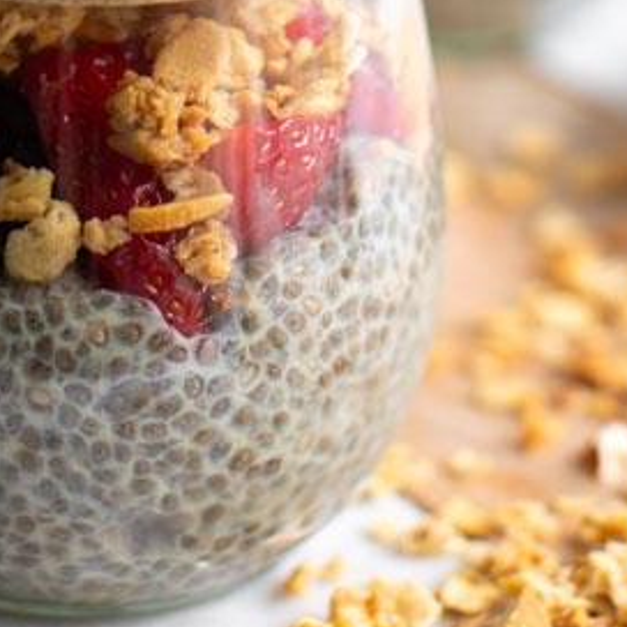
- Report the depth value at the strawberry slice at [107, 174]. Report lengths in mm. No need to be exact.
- ~431 mm
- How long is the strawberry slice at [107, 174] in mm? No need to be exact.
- ~33 mm
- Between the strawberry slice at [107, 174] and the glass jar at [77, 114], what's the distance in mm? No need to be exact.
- ~7 mm
